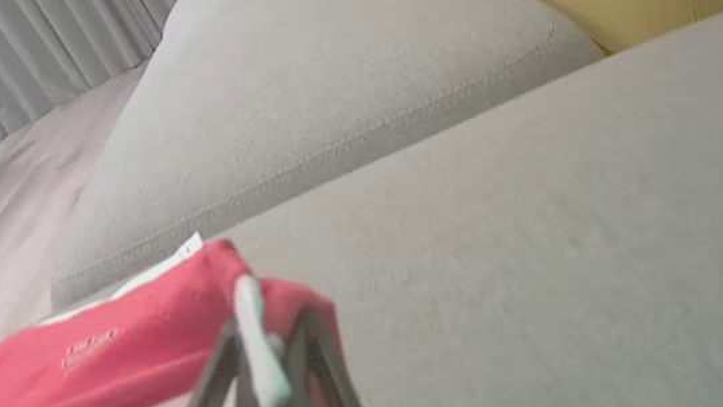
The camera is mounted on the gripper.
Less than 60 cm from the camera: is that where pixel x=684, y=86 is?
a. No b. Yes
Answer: b
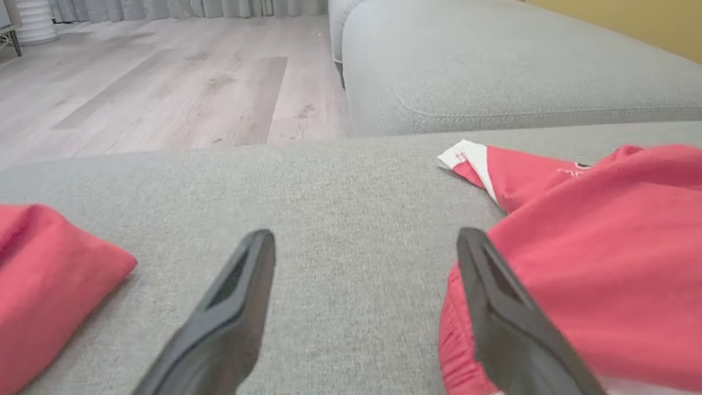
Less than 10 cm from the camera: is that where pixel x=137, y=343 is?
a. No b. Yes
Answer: a
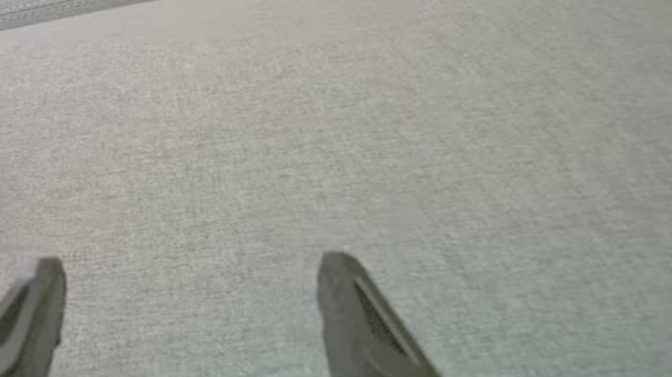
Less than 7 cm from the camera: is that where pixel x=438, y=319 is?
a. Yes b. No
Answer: b
